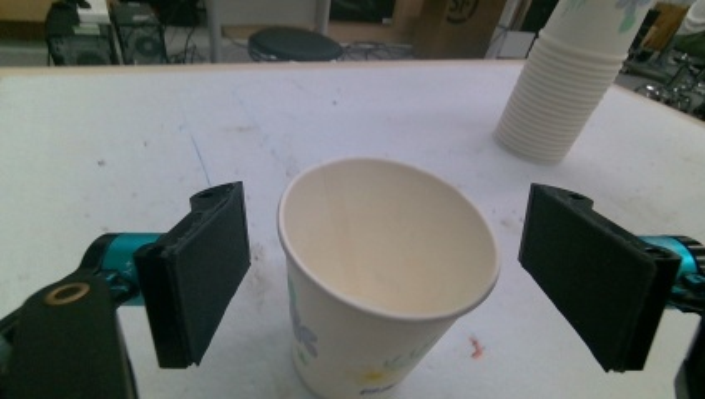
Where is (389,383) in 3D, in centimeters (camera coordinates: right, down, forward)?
(1.4, 7.1, 13.8)

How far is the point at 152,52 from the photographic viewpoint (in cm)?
140.2

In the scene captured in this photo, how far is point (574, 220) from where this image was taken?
0.084 meters

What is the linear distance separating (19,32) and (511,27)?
2481mm

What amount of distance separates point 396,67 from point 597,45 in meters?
0.259

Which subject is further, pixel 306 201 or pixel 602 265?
pixel 306 201

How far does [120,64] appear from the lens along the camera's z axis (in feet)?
4.261

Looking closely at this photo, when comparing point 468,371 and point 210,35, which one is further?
point 210,35

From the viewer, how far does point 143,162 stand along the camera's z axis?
0.807 feet

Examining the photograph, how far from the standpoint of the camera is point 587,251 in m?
0.079

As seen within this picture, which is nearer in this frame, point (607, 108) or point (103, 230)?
point (103, 230)

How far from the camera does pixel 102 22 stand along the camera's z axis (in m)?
1.199

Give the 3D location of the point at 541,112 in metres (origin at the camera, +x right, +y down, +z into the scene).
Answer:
(0.166, -0.077, 0.317)

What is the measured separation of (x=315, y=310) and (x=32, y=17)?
2.179 meters

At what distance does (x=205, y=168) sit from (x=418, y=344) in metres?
0.202

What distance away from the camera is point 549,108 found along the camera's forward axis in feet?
1.023

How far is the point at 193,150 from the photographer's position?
266 mm

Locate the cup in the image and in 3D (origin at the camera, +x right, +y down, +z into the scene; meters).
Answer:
(386,275), at (0.014, 0.032, 0.154)
